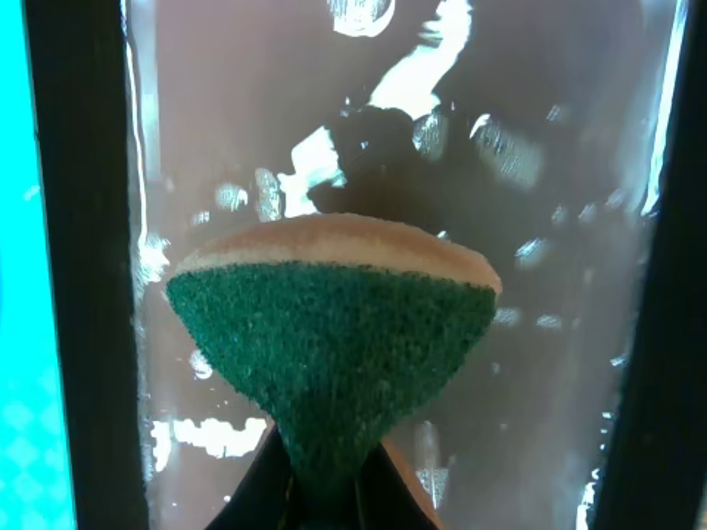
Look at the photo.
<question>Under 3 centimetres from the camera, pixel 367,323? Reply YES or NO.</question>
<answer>NO.</answer>
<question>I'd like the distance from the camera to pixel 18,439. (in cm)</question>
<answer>18.3 centimetres.</answer>
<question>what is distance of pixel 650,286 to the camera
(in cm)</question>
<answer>15.7 centimetres.</answer>
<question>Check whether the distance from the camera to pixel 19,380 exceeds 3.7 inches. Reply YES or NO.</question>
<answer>YES.</answer>
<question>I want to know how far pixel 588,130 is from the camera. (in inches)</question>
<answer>5.8 inches.</answer>
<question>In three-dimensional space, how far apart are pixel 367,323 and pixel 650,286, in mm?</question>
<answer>125 millimetres.</answer>
